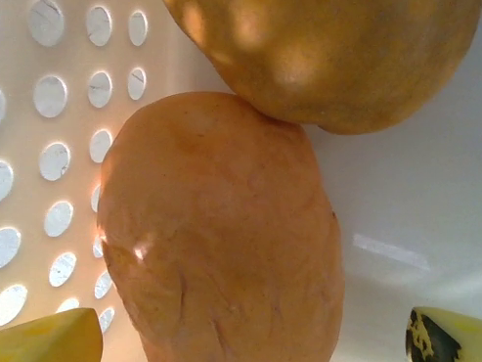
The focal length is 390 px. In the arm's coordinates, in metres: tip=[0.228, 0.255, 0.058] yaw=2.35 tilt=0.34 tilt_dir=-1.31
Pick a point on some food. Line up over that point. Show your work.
Food: at (217, 221)
Where the gripper would land: (252, 328)
Offset right in the image ≈ -0.006 m
Offset up in the image ≈ 0.030 m
Image right, in the arm's axes = (cos(yaw), sin(yaw)) = (cos(2.35), sin(2.35)) = (-0.703, 0.711)
Image up, in the arm's axes = (-sin(yaw), cos(yaw)) = (-0.711, -0.703)
Move = offset right * image right + offset up * image up = -0.006 * (-0.703, 0.711) + 0.030 * (-0.711, -0.703) = (-0.017, -0.025) m
Goal = tip + move = (0.228, 0.255) + (-0.017, -0.025) = (0.211, 0.230) m
Distance to move = sqrt((-0.017)^2 + (-0.025)^2) = 0.030 m
Lined up already (within 0.02 m)? 0.030 >= 0.02, so no
